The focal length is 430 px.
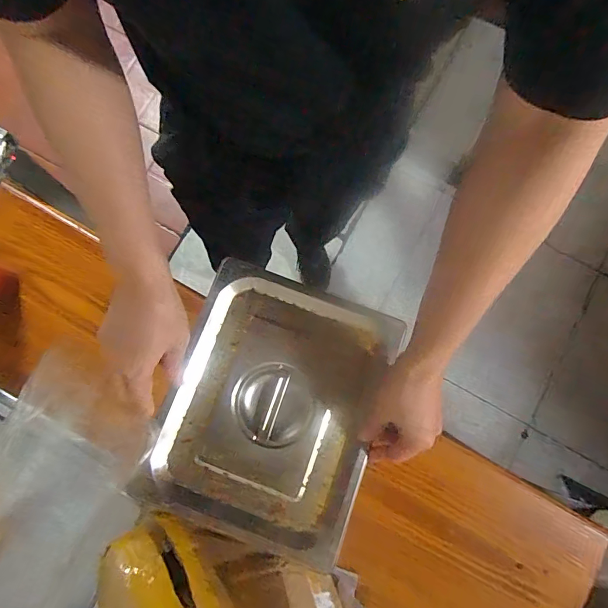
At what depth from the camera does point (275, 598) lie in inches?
19.33

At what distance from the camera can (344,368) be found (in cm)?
57.7

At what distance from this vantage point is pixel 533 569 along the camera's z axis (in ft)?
2.383

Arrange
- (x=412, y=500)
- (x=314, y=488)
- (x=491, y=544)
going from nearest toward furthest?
(x=314, y=488) < (x=491, y=544) < (x=412, y=500)

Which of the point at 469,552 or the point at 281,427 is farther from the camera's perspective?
the point at 469,552

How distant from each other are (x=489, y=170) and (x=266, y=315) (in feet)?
1.026

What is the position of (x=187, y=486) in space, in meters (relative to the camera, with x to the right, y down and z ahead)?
(-0.146, 0.226, 0.516)

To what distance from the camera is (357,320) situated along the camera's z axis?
1.939 ft

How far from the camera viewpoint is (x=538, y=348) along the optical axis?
1.662m

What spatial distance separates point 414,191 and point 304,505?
133.7 centimetres

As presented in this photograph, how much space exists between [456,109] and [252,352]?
141.1cm

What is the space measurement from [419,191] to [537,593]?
1266 millimetres

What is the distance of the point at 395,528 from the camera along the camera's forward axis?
0.838m

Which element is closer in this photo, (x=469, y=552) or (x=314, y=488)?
(x=314, y=488)

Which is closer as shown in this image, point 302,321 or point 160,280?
point 160,280

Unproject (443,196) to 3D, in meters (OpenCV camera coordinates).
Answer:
(0.503, -0.398, 1.625)

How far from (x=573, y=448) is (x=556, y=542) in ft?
2.833

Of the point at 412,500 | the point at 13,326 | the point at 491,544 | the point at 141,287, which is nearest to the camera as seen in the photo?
the point at 141,287

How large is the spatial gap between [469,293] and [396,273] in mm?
1163

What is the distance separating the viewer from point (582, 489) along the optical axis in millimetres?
1390

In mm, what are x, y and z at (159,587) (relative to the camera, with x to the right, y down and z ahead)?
(-160, 309, 454)

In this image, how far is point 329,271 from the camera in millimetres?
1523

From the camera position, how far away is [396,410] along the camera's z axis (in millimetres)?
483
